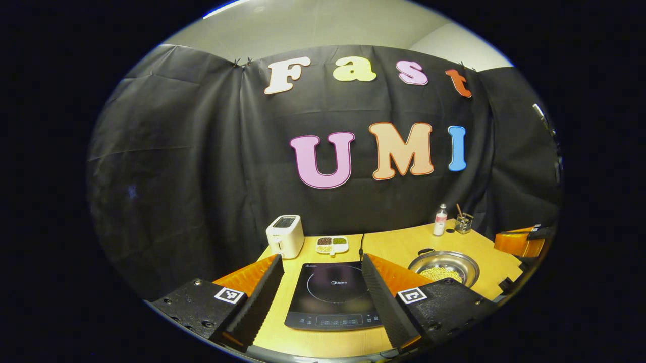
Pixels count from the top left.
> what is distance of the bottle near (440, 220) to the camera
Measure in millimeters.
The bottle near (440, 220) sits about 609 mm away.
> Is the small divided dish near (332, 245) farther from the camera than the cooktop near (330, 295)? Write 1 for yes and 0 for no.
1
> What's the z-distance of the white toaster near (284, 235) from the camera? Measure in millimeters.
Estimated at 589 mm.
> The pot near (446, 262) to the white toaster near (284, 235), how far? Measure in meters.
That's roughly 0.627 m.
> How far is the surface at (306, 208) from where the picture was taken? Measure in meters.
It's 0.804 m away.
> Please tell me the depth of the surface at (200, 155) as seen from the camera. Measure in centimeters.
Roughly 56.4 cm from the viewpoint.
